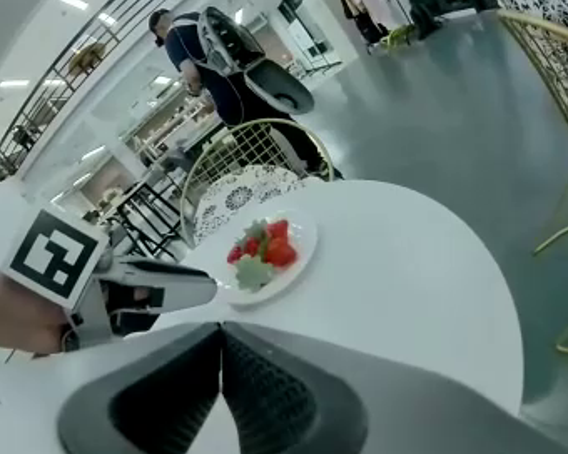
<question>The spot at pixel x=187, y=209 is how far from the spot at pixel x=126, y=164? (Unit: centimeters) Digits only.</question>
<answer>413.5</answer>
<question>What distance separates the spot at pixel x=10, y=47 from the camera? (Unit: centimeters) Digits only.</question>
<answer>216.8</answer>
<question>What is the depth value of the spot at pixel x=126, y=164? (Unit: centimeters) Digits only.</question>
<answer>396.3</answer>
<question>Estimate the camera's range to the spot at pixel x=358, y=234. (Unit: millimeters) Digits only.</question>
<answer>274</answer>
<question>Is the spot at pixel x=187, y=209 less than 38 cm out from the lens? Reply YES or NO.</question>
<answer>NO</answer>
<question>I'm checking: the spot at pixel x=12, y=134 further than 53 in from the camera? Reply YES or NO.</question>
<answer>YES</answer>
